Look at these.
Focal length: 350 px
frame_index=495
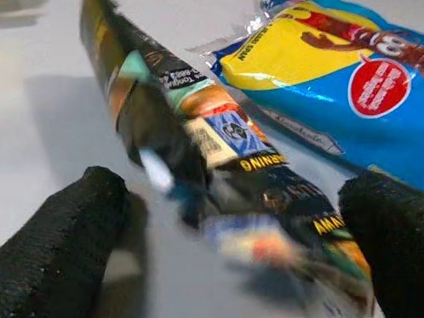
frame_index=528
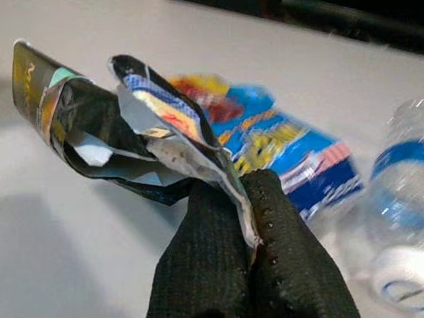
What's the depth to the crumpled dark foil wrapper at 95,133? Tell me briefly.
About 0.107 m.
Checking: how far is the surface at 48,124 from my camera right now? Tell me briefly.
Somewhere near 0.121 m.
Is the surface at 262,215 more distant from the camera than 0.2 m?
No.
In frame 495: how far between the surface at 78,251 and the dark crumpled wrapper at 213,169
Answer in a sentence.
The distance is about 0.036 m.
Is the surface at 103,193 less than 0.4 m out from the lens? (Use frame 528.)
Yes.
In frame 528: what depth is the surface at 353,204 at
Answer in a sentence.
I'd estimate 0.200 m.
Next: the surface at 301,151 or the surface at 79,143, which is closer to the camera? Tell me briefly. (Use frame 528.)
Closer: the surface at 79,143
